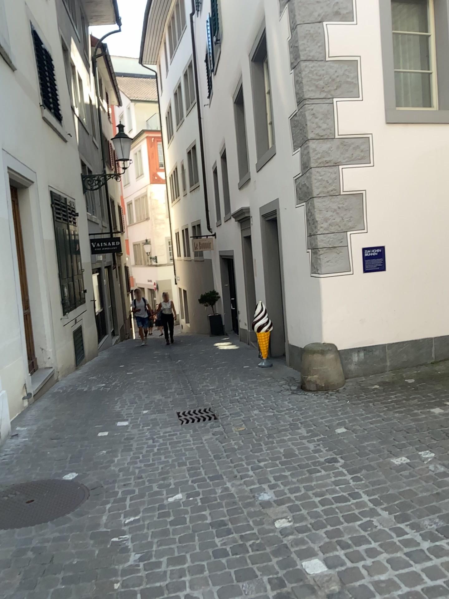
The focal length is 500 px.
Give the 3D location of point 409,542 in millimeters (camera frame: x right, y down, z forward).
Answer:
(879, 1172, 2389)

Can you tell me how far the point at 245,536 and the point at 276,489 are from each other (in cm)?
54

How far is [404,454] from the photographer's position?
340 cm

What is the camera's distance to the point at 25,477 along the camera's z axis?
3.62 m

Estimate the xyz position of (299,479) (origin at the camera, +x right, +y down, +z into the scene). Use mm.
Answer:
(475, 1168, 3207)

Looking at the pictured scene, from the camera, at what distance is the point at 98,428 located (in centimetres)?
464

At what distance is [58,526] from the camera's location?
288cm

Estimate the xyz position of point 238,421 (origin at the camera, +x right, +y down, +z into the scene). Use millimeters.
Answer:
(120, 1127, 4562)

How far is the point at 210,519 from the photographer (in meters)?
2.81

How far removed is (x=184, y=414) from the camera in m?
4.88

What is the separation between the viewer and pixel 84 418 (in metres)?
4.95

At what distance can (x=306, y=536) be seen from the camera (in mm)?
2555

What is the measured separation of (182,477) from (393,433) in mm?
1634

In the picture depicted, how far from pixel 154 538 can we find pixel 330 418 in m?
2.11

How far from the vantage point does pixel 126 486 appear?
337 cm
